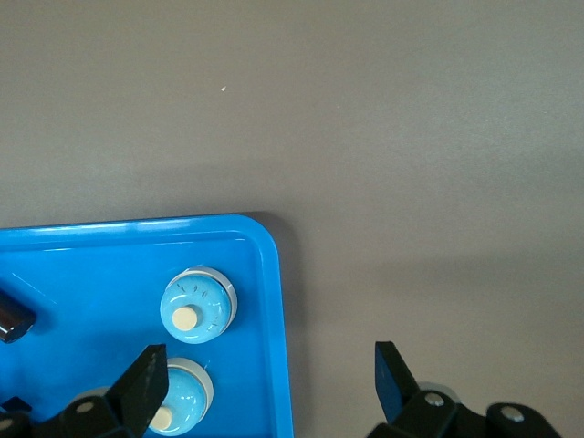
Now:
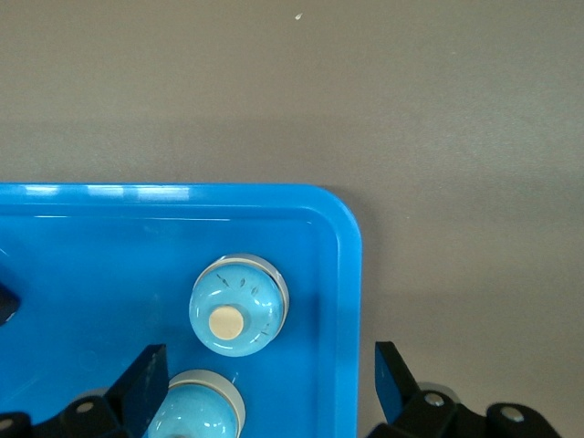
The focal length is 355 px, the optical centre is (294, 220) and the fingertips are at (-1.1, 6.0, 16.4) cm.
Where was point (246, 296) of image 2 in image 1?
[198, 298]
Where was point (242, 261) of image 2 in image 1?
[196, 272]
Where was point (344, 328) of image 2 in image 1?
[271, 314]
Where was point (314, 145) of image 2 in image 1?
[244, 182]
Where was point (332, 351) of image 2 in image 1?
[267, 332]
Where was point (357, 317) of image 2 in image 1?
[280, 306]
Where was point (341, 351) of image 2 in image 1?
[271, 331]
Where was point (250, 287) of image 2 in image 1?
[201, 292]
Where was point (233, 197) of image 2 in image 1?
[184, 227]
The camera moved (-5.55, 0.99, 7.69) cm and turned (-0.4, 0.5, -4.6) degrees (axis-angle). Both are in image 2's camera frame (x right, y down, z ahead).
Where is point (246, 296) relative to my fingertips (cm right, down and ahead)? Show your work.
Same point in image 1: (198, 298)
Lens distortion: small
Without the rotation = (198, 298) rotated by (0.4, -0.5, 4.6) degrees = (189, 288)
Disparity in x = 189 - 246 = -57 px
Pixels from centre = 189 - 294 = -105 px
Depth = (focal length * move right - pixels from centre * move ahead) / disparity = (355 * (-5.55) - (-105) * 7.69) / (-57) = (-1970.25 - (-807.45)) / (-57) = -1162.8 / (-57) = 20.4 cm
Right of the camera = (x - centre x) * depth / focal length = (246 - 294) * 20.4 / 355 = -2.8 cm
Down from the camera = (y - centre y) * depth / focal length = (296 - 220) * 20.4 / 355 = 4.4 cm
From the fingertips = (right, down, depth) - fingertips = (-2.8, 4.4, 20.4) - (-1.1, 6.0, 16.4) = (-1.7, -1.6, 4.0) cm
Between the fingers? no
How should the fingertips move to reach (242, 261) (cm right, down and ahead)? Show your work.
Same point in image 1: (196, 272)
Lens distortion: small
Without the rotation = (196, 272) rotated by (0.4, -0.5, 4.6) degrees = (189, 261)
Disparity in x = 189 - 242 = -53 px
Pixels from centre = 189 - 294 = -105 px
Depth = (focal length * move right - pixels from centre * move ahead) / disparity = (355 * (-5.55) - (-105) * 7.69) / (-53) = (-1970.25 - (-807.45)) / (-53) = -1162.8 / (-53) = 21.9 cm
Right of the camera = (x - centre x) * depth / focal length = (242 - 294) * 21.9 / 355 = -3.2 cm
Down from the camera = (y - centre y) * depth / focal length = (261 - 220) * 21.9 / 355 = 2.5 cm
From the fingertips = (right, down, depth) - fingertips = (-3.2, 2.5, 21.9) - (-1.1, 6.0, 16.4) = (-2.1, -3.5, 5.5) cm
Between the fingers? no
